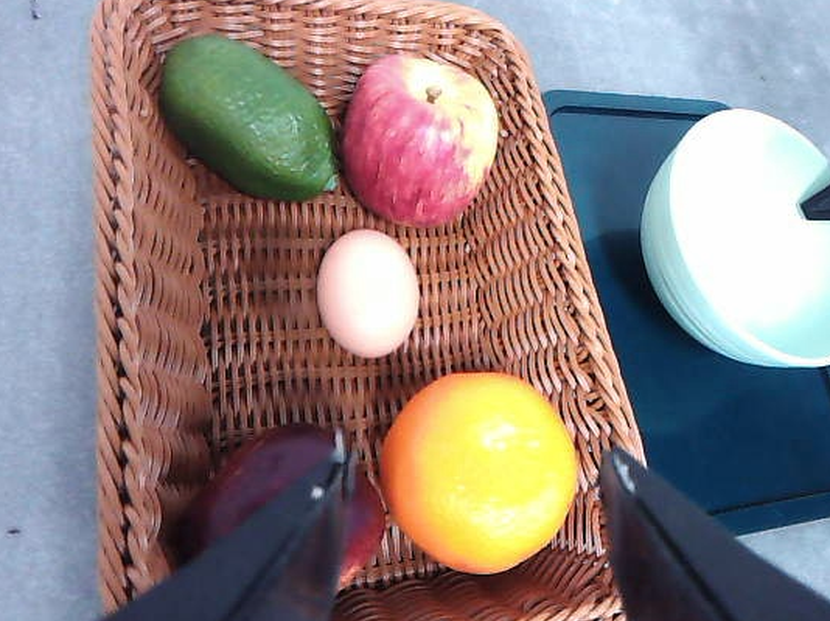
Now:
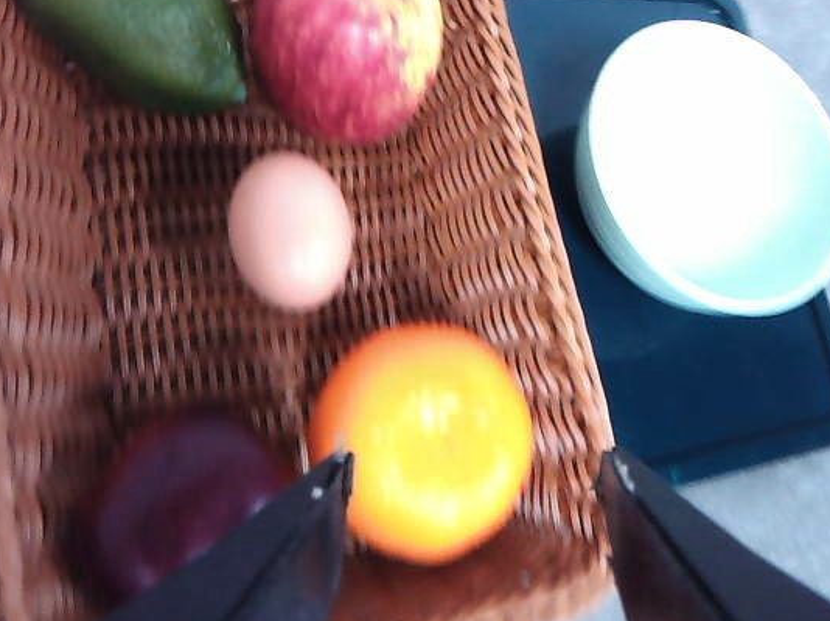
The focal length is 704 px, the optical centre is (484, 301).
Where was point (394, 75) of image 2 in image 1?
[459, 168]
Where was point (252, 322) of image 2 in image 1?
[330, 372]
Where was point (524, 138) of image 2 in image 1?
[564, 219]
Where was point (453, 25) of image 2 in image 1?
[504, 133]
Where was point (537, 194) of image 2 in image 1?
[576, 264]
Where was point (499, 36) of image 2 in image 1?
[543, 140]
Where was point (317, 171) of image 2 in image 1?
[392, 244]
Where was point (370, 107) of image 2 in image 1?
[438, 194]
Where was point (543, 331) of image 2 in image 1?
[583, 380]
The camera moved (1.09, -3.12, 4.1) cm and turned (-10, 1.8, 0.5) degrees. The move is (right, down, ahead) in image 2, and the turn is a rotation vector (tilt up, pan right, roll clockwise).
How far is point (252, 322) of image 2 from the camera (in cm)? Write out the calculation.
Match in image 1: (330, 372)
Lens distortion: small
With the camera's turn undone = (330, 372) rotated by (10, -1.8, -0.5) degrees = (307, 250)
Shift in y = 250 - 322 = -72 px
Pixels from centre = 250 - 301 = -51 px
Depth = (focal length * move down - pixels from centre * move ahead) / shift = (704 * (-3.12) - (-51) * 4.1) / (-72) = (-2196.48 - (-209.1)) / (-72) = -1987.38 / (-72) = 27.6 cm
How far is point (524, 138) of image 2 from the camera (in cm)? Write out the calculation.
Match in image 1: (564, 219)
Lens distortion: small
With the camera's turn undone = (564, 219) rotated by (10, -1.8, -0.5) degrees = (543, 90)
Shift in y = 90 - 138 = -48 px
Pixels from centre = 90 - 301 = -211 px
Depth = (focal length * move down - pixels from centre * move ahead) / shift = (704 * (-3.12) - (-211) * 4.1) / (-48) = (-2196.48 - (-865.1)) / (-48) = -1331.38 / (-48) = 27.7 cm
